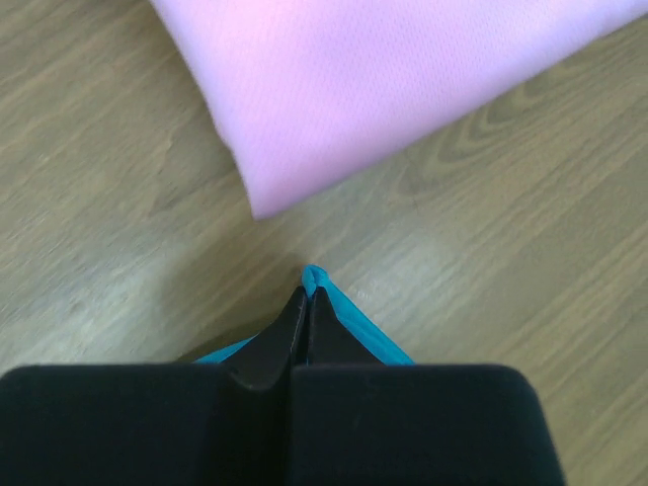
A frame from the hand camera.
**Can you tell me which is farther away, the spot at (188, 201) or the spot at (452, 45)?**
The spot at (188, 201)

**Can you tell me which is farther away, the spot at (319, 353) or the spot at (177, 109)?**
The spot at (177, 109)

**Compute the depth of the spot at (263, 279) in camera coordinates.**
16.1 centimetres

